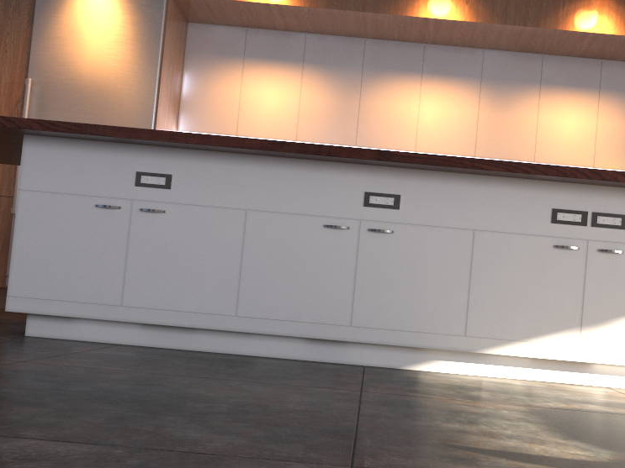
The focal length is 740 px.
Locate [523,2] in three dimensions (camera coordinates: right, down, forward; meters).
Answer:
(1.57, -1.73, 5.54)

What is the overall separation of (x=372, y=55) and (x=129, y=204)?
3.27 metres

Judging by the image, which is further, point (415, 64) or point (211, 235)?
point (415, 64)

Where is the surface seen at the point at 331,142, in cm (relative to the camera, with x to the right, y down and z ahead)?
(15, -74, 611)

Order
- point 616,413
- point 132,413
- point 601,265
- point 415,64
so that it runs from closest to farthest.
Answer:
point 132,413 < point 616,413 < point 601,265 < point 415,64

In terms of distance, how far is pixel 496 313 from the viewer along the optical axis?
328 centimetres

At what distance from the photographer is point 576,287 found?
3262 millimetres

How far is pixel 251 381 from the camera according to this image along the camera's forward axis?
245 cm

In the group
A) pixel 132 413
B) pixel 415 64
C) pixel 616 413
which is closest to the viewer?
pixel 132 413

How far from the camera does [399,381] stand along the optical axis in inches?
110

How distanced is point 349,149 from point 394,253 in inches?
19.9

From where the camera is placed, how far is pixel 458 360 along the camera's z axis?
10.9ft

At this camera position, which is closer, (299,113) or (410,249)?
(410,249)

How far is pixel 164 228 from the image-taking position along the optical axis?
11.3 ft

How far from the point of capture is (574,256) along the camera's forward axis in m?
3.27

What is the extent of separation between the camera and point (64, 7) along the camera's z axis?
18.8 feet

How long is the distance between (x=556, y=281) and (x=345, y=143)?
10.2 feet

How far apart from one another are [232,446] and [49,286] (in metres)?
2.30

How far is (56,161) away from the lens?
11.5 feet

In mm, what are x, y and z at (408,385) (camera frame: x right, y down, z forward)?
(352, 556, 2691)

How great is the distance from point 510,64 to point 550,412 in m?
4.37

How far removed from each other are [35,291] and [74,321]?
21cm

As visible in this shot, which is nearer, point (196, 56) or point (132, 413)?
point (132, 413)
